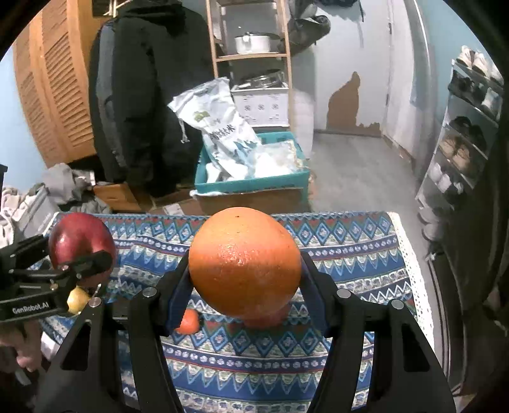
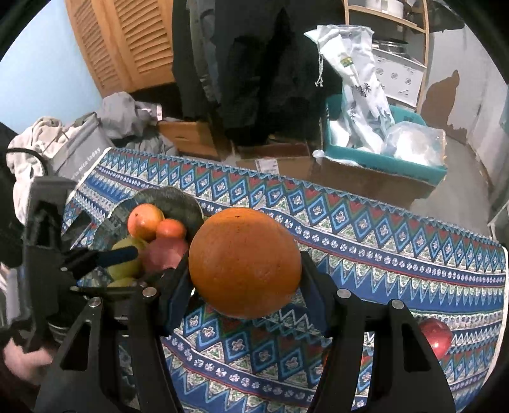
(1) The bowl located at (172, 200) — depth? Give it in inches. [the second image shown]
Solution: Somewhere near 12.1 in.
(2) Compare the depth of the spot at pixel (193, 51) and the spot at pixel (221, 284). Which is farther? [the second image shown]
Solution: The farther one is the spot at pixel (193, 51).
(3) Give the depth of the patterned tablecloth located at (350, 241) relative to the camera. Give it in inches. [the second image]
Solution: The camera is 9.6 in from the patterned tablecloth located at (350, 241).
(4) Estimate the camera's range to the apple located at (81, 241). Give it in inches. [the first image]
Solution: The apple located at (81, 241) sits about 4.7 in away.
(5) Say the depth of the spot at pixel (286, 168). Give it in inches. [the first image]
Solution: 23.0 in.
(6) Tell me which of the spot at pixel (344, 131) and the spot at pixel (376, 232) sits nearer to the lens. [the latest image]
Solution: Going with the spot at pixel (376, 232).
